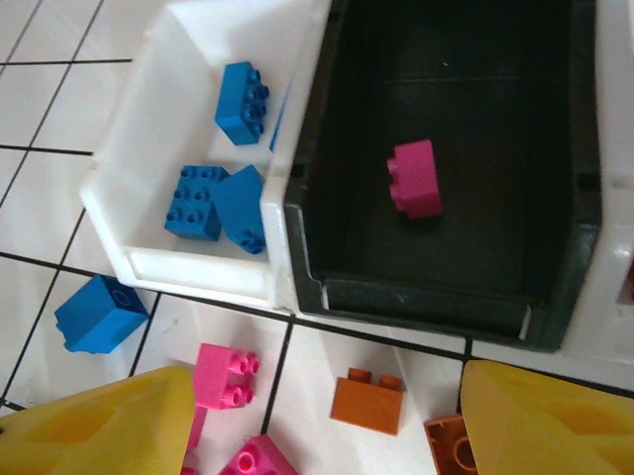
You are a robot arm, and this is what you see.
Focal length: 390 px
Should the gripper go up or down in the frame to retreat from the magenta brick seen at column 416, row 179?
Down.
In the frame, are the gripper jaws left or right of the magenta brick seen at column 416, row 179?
Left.
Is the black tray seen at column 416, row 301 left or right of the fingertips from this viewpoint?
Right.
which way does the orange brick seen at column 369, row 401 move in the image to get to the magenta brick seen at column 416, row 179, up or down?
Up.
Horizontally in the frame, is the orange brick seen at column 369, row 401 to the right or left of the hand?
Right.
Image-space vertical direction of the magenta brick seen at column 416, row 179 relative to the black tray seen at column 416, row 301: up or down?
Up.
